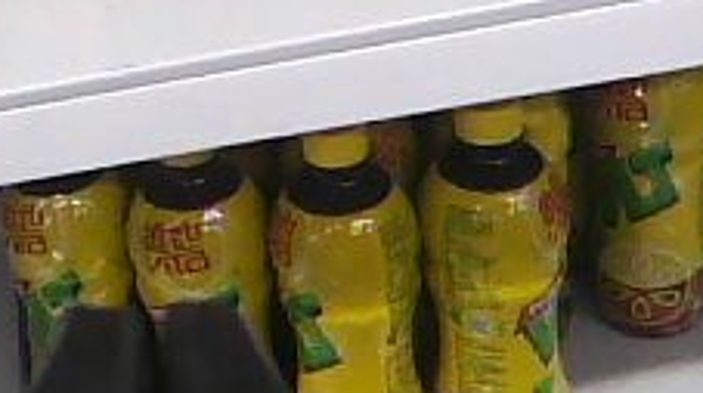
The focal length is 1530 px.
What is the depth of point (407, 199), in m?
0.690
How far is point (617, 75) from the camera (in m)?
0.565
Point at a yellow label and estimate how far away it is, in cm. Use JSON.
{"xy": [193, 252], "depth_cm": 70.3}
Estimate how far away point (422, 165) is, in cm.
70.4
